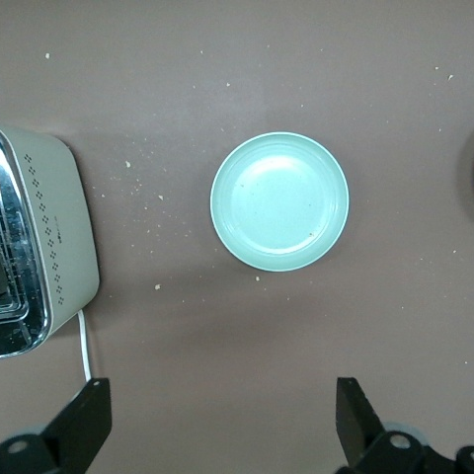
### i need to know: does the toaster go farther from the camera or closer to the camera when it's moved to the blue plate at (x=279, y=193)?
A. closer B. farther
B

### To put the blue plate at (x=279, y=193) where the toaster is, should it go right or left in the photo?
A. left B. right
A

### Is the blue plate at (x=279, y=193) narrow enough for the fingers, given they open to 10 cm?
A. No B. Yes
A

